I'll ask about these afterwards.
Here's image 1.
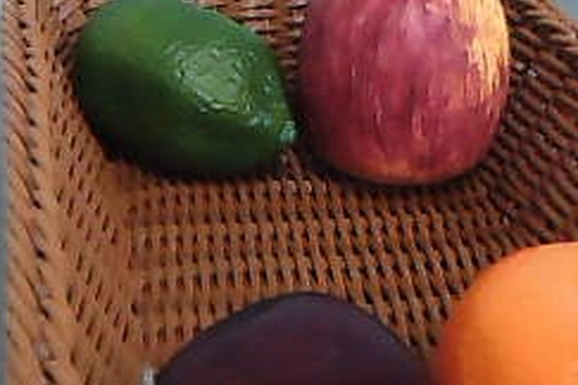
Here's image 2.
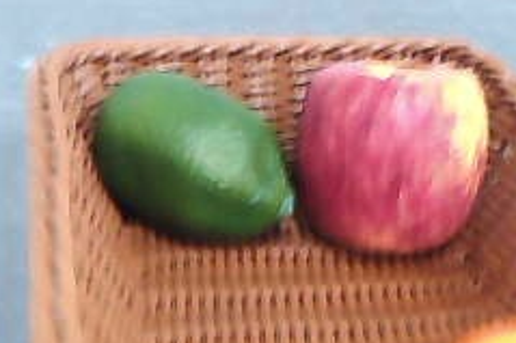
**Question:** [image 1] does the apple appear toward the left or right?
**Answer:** right

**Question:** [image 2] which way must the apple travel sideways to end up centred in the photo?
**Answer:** left

